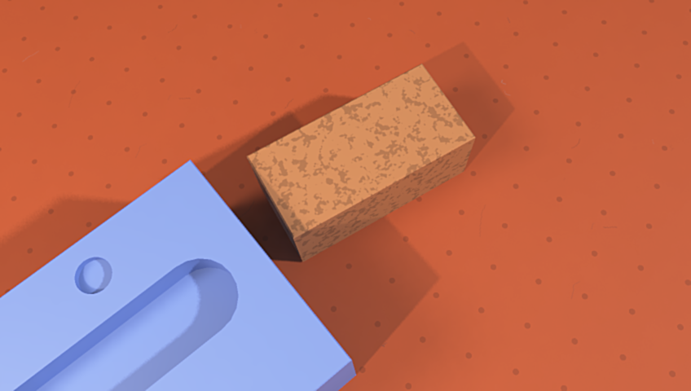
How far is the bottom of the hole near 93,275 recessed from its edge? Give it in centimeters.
Roughly 0.4 cm
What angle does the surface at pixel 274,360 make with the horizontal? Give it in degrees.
Roughly 0°
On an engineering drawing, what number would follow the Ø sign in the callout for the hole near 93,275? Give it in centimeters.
Roughly 1.7 cm
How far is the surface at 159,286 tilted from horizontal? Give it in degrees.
Roughly 90°
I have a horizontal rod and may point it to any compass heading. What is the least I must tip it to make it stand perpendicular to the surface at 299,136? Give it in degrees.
Roughly 90°
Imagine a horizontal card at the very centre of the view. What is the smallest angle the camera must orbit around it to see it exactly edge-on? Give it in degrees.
Roughly 69°
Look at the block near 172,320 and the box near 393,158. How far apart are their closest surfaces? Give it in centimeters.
Roughly 1.6 cm
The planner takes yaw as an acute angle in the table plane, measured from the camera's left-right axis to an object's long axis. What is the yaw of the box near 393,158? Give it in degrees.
Roughly 30°
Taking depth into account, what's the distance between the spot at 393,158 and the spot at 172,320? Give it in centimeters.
Roughly 13.0 cm
